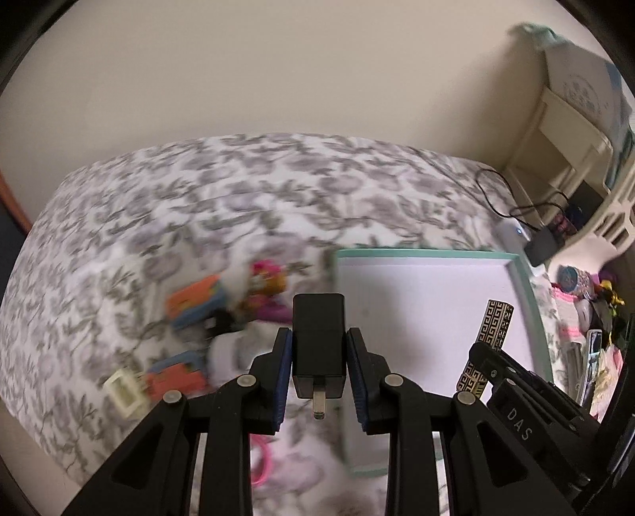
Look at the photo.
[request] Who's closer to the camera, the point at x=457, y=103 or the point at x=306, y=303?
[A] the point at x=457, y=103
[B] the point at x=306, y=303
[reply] B
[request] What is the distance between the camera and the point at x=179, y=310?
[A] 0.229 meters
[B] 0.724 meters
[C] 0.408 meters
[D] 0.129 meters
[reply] A
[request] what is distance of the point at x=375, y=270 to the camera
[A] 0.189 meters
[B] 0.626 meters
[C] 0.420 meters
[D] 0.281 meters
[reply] D
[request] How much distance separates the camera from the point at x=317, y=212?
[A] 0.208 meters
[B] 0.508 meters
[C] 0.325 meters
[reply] C
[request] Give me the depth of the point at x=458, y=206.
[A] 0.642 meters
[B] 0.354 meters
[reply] B
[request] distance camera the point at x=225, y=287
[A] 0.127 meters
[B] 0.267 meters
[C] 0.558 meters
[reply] B
